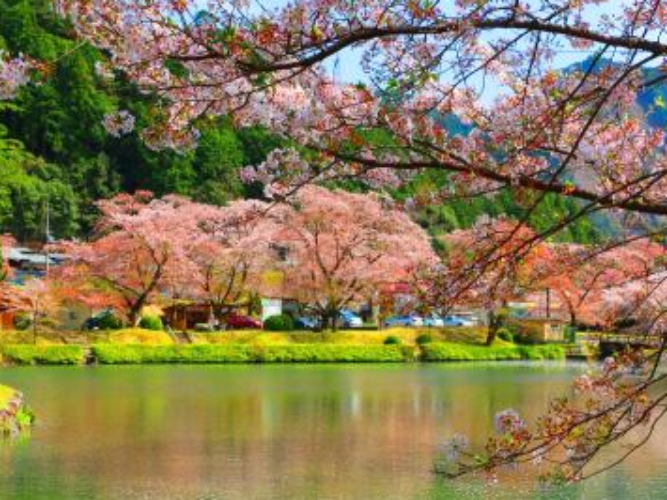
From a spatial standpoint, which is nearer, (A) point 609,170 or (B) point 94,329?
(A) point 609,170

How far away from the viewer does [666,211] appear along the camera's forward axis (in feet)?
17.3

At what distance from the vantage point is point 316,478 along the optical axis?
41.6ft

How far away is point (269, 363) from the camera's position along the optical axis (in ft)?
122

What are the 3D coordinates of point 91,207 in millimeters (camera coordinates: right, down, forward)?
(-14041, -2451, 63488)

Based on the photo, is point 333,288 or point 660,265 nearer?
point 660,265

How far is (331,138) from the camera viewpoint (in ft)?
19.3

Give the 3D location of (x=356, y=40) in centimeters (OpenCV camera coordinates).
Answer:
(11, -103, 547)

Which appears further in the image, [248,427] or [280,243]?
[280,243]

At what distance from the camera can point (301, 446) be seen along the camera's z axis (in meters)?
15.6

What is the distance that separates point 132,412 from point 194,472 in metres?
7.22

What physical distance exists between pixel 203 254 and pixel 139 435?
92.9ft

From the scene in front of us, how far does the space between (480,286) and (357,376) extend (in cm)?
2559

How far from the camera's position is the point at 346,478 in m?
12.7

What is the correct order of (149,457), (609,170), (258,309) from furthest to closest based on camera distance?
1. (258,309)
2. (149,457)
3. (609,170)

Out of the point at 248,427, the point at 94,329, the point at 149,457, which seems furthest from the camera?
the point at 94,329

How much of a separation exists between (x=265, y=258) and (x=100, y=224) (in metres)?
7.48

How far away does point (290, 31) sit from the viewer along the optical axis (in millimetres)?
5583

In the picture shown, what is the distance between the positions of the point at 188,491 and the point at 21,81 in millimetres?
6296

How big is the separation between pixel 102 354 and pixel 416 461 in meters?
22.3

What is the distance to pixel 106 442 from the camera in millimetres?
15639

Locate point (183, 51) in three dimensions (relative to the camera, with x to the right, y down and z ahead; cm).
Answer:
(-79, -105, 581)

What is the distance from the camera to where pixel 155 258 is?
4331cm
